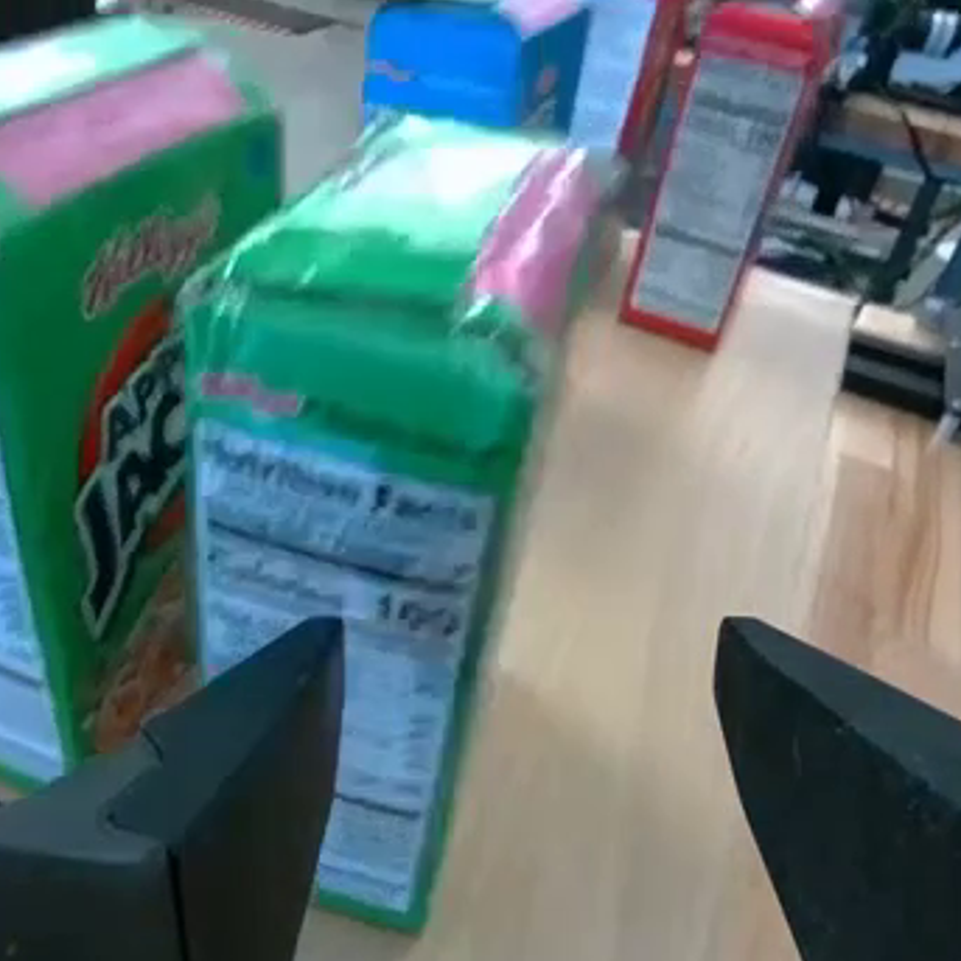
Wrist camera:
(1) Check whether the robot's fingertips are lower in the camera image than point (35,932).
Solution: no
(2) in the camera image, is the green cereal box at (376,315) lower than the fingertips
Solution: no
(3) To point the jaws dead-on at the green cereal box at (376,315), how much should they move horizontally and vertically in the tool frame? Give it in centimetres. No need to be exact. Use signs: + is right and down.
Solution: [-2, -4]
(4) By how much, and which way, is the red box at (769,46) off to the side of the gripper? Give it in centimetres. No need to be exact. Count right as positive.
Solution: 9
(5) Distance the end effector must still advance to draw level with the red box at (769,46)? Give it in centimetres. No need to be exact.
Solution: 24
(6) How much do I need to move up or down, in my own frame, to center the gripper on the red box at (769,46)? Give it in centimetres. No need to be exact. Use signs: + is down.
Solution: -10
